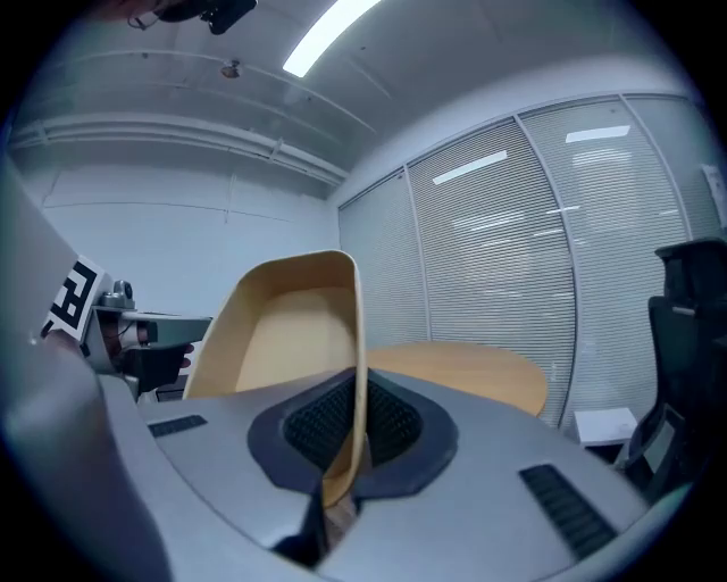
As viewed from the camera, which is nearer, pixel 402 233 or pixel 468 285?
pixel 468 285

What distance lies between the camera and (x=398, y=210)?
5.270ft

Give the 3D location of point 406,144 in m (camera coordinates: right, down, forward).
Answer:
(0.447, -1.507, 1.471)

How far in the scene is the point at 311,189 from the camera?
92.44 inches

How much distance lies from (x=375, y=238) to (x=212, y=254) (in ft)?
5.73

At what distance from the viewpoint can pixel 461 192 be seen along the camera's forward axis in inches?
45.38

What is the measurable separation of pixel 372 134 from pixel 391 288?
199.3cm

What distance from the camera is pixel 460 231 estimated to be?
1.19m

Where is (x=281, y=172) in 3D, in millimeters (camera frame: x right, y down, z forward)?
(-1171, -1648, 2031)

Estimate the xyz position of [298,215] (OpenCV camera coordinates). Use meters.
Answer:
(-0.886, -0.985, 2.142)

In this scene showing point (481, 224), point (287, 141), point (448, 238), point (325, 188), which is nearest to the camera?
point (481, 224)

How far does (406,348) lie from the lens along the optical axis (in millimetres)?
1167

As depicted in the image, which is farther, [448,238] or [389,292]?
[389,292]

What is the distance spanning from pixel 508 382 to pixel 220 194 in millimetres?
2809

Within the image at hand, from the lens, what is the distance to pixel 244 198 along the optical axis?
1.69 meters

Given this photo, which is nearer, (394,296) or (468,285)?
(468,285)

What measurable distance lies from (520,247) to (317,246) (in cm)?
218.3

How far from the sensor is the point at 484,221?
1053 mm

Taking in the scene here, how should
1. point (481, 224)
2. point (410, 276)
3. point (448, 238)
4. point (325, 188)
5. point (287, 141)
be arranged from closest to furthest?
point (481, 224), point (448, 238), point (410, 276), point (287, 141), point (325, 188)

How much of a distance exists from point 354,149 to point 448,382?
9.007 feet

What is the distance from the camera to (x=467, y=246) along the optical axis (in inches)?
45.59

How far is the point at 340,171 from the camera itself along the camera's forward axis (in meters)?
2.03

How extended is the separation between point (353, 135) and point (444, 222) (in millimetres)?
2005
